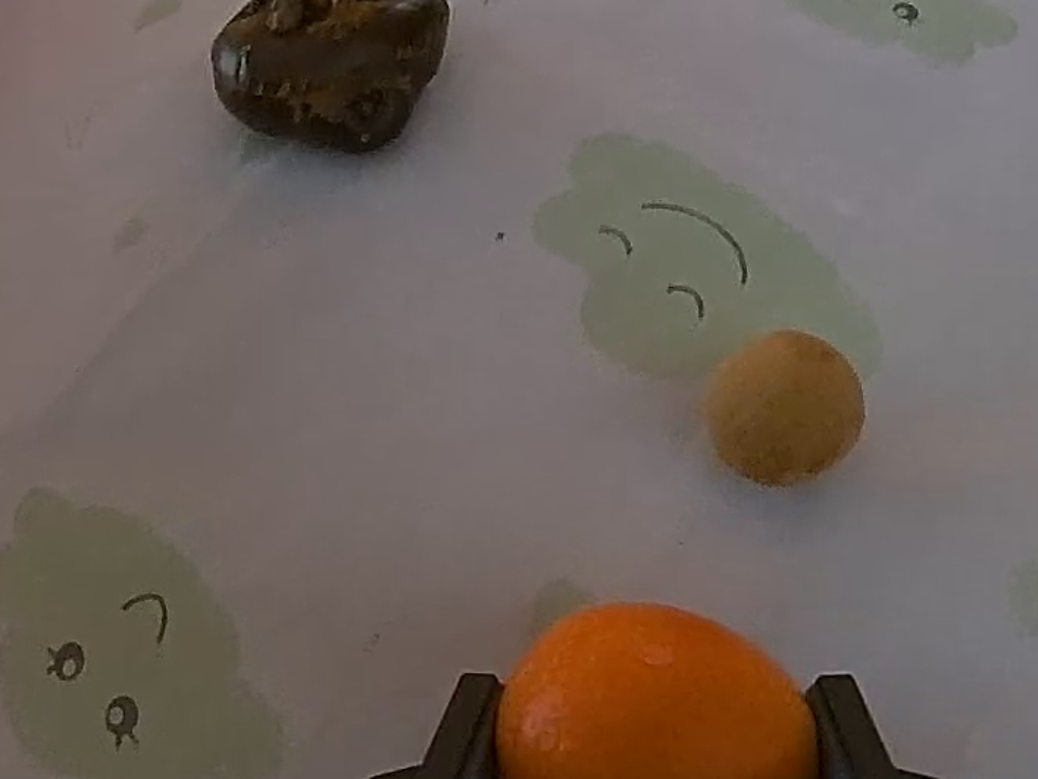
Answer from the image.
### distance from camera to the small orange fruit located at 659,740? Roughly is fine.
Approximately 10 cm

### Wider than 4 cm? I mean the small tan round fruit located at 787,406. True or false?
False

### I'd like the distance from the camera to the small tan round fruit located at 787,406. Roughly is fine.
Approximately 13 cm

